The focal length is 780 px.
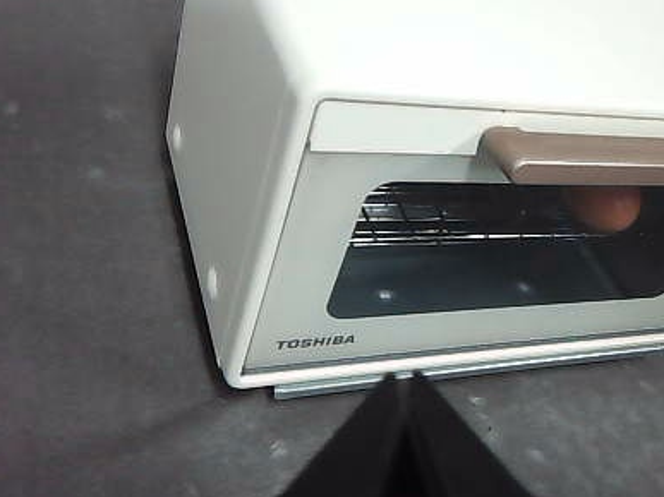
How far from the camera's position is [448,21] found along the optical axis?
0.343 m

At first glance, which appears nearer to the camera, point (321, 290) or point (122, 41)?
point (321, 290)

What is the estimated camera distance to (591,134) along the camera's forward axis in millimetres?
330

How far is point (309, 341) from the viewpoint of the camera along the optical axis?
39.1 centimetres

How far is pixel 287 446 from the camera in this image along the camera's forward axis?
0.408m

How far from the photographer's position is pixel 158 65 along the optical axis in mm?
639

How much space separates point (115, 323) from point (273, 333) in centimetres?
11.0

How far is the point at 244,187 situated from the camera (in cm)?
34.5

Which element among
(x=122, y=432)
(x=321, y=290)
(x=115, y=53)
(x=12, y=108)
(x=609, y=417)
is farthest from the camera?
(x=115, y=53)

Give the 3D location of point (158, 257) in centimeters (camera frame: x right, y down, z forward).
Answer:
(-10.4, 0.5, 48.4)

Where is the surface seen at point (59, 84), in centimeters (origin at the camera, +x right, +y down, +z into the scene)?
(-19.8, -12.0, 58.7)

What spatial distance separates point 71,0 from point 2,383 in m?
0.398

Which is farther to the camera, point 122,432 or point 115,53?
point 115,53

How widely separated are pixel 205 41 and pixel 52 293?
0.528ft

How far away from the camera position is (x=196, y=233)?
1.435ft

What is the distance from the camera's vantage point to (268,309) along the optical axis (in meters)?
0.362

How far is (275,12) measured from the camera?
0.312m

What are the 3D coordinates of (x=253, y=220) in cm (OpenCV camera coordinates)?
(-3.3, -1.2, 33.5)

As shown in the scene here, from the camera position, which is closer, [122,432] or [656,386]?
[122,432]

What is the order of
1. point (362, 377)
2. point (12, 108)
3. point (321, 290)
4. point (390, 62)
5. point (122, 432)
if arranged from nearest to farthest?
point (390, 62) → point (321, 290) → point (122, 432) → point (362, 377) → point (12, 108)

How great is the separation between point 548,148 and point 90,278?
0.275 metres

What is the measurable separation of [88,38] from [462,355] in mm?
408

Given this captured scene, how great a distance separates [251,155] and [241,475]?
0.524 ft
